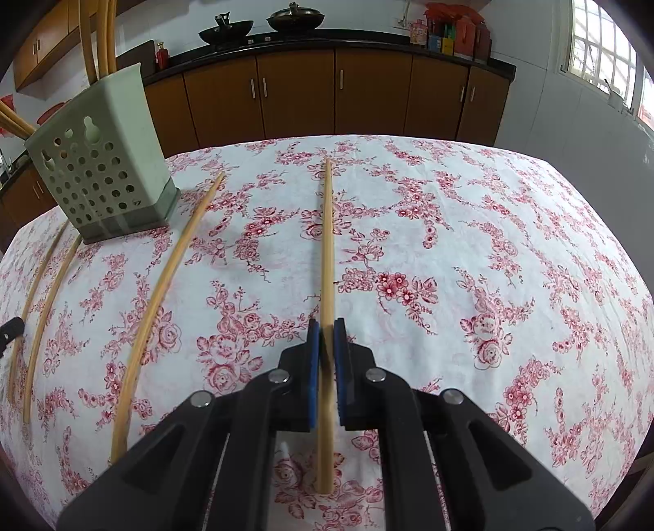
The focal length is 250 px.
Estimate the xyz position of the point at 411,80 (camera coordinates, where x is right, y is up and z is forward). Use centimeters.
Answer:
(45.2, 98.6, 100.5)

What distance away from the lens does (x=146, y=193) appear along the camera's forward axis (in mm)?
160

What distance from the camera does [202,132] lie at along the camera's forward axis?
1.076 m

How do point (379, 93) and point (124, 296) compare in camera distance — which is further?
point (379, 93)

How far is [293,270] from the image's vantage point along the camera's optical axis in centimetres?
15.5

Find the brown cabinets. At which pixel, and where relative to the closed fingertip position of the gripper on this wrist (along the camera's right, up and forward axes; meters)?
[299, 94], offset (-0.135, 0.890, 0.899)

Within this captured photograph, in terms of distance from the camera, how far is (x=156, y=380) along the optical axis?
10.6 centimetres

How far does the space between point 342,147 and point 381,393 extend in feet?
0.869

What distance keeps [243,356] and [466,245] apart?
0.561 feet

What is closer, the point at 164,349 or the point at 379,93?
the point at 164,349

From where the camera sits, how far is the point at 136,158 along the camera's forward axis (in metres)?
0.137

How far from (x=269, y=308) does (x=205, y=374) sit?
52 mm

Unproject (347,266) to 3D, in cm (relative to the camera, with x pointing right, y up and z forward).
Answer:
(1.4, 0.0, 15.8)

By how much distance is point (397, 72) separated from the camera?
96.6cm

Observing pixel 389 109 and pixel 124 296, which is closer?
pixel 124 296

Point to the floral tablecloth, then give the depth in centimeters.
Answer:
[491,245], 17.2 centimeters

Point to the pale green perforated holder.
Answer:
(102, 172)

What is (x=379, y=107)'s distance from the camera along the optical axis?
1128mm

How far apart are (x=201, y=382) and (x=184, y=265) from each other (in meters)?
0.086

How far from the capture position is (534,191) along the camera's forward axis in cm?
24.0
